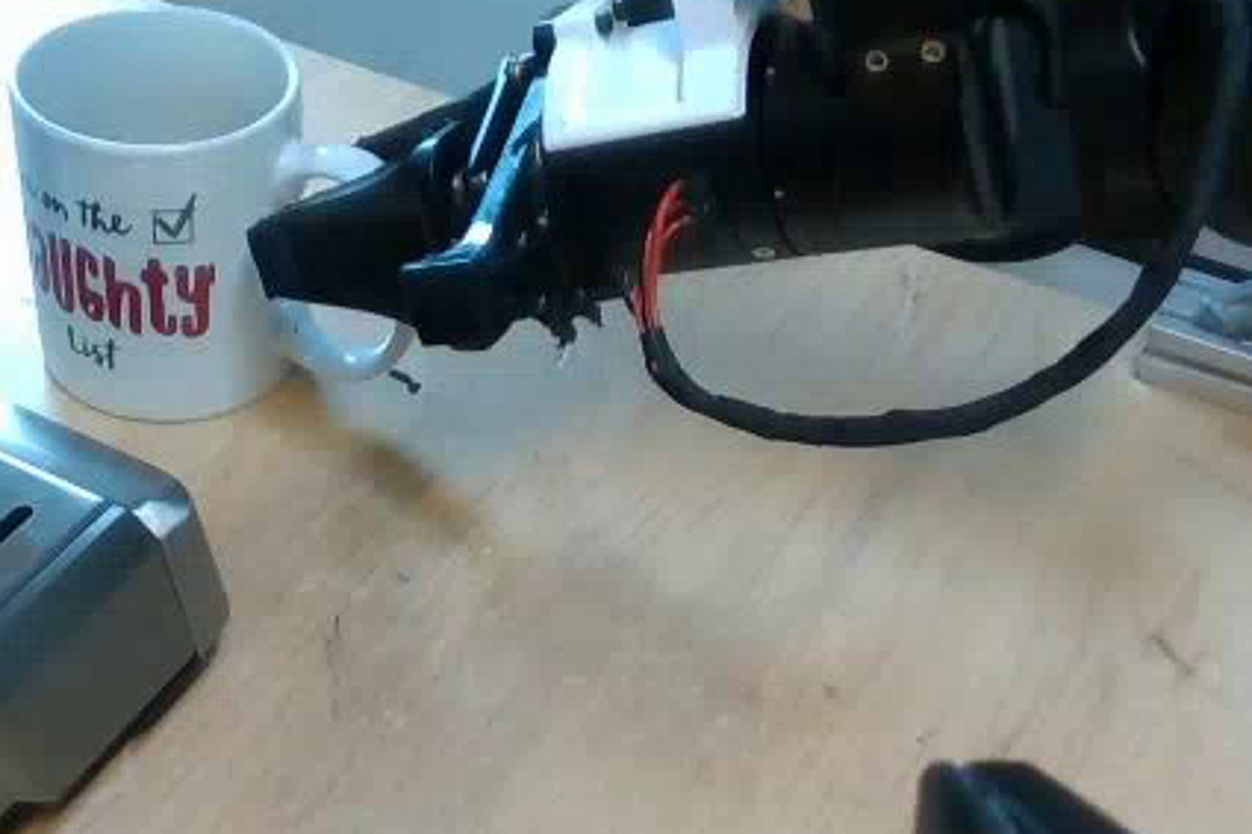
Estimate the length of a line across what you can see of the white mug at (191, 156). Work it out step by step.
Real span ~ 11.8 cm
Edges: (164, 9), (239, 406)
Span in the image = sqrt((239 - 164)**2 + (406 - 9)**2) = 404 px
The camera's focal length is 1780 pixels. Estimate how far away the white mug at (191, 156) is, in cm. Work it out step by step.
Depth = focal length * real span / span in the image = 1780 * 11.8 / 404 = 52.0 cm
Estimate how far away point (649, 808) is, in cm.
43.3
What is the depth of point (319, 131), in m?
0.66
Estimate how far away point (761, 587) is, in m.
0.49
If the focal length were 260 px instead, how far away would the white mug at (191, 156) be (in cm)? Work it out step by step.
Depth = focal length * real span / span in the image = 260 * 11.8 / 404 = 7.6 cm
